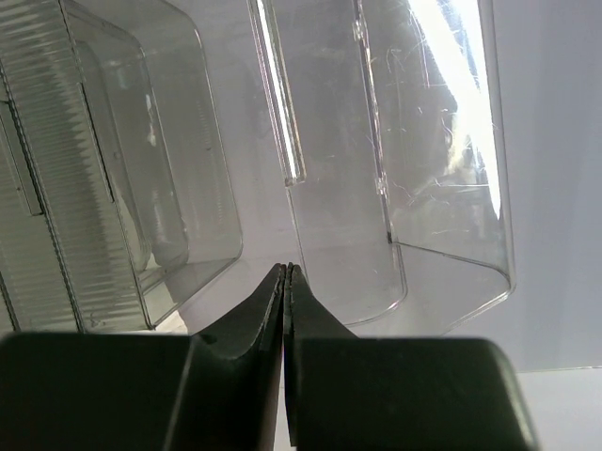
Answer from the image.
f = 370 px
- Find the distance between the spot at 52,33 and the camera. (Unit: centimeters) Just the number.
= 20.4
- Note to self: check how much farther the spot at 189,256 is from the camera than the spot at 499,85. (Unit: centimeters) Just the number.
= 6.5
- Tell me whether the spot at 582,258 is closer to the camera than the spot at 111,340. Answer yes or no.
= No.
